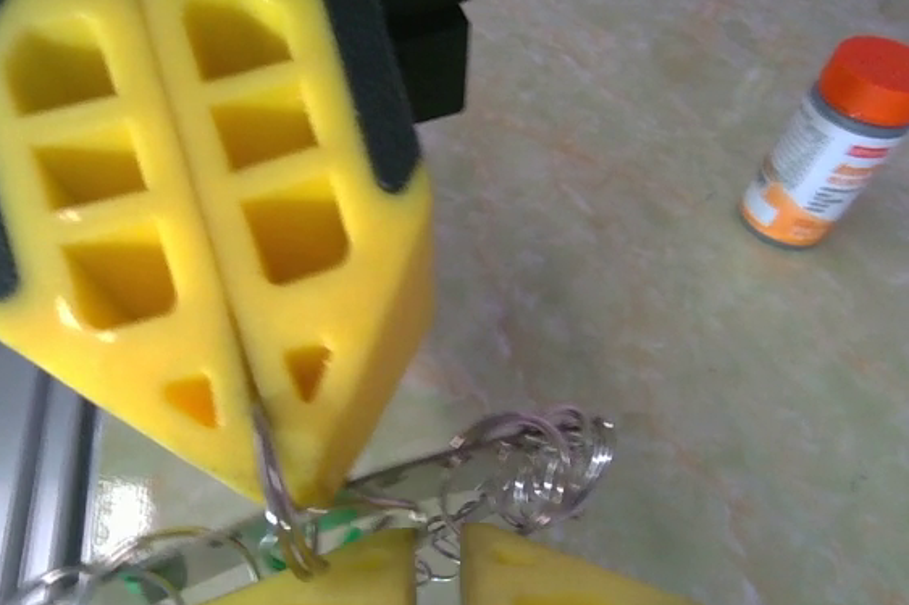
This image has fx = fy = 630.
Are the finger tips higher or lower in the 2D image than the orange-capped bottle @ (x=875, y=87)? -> lower
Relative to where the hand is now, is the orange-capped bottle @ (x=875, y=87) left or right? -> right
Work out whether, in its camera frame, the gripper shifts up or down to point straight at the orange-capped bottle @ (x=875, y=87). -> up
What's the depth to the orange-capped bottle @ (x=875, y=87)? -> 294 millimeters
